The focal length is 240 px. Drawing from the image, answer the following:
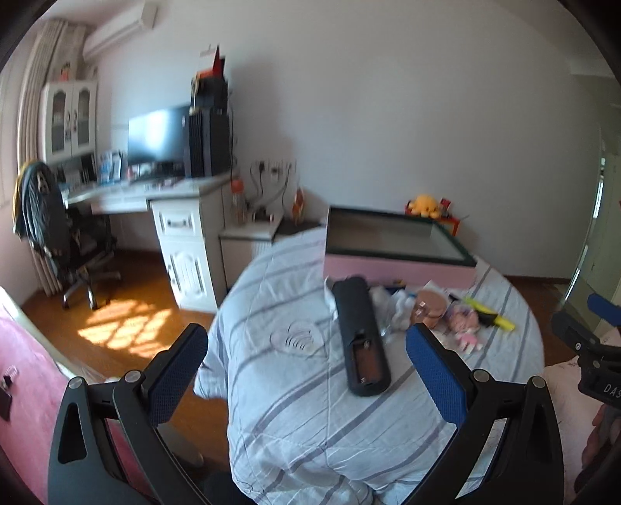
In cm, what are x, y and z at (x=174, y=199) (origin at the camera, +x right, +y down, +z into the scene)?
(-63.3, -27.1, 101.1)

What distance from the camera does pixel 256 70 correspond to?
1170 millimetres

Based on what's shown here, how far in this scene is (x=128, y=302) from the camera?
131.2 centimetres

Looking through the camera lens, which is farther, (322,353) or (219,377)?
(219,377)

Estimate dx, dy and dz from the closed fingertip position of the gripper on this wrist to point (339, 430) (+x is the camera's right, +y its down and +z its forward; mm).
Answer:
(31, 124, 44)

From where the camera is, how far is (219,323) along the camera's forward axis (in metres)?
0.348

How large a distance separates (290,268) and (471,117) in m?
1.679

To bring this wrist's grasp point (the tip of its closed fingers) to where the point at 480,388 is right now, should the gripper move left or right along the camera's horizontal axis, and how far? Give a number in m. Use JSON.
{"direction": "right", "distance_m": 0.060}

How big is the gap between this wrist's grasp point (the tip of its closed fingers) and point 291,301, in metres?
0.220

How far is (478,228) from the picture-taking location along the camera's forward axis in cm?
147.7

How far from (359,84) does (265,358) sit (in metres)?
1.536

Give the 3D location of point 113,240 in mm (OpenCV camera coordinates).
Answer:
(-1435, -115, 1367)

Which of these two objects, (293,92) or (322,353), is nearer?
(322,353)

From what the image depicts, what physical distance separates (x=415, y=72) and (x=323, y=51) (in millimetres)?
597

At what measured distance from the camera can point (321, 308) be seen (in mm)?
337

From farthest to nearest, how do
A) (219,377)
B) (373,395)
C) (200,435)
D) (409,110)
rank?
1. (409,110)
2. (200,435)
3. (219,377)
4. (373,395)

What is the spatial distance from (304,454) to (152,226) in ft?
6.930

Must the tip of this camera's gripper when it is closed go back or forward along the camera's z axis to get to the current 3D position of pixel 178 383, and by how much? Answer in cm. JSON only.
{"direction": "back", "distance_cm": 5.6}

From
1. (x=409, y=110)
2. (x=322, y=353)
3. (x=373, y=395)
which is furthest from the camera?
(x=409, y=110)

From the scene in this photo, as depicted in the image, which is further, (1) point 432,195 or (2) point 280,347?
(1) point 432,195

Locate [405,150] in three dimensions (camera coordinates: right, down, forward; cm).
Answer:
(64.1, -67.1, 132.1)

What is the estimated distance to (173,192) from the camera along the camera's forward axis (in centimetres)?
99.8

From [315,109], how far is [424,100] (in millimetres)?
717

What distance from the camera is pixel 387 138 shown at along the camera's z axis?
4.286ft

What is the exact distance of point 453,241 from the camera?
1.455ft

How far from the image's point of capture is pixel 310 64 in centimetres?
113.8

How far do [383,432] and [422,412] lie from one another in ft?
0.158
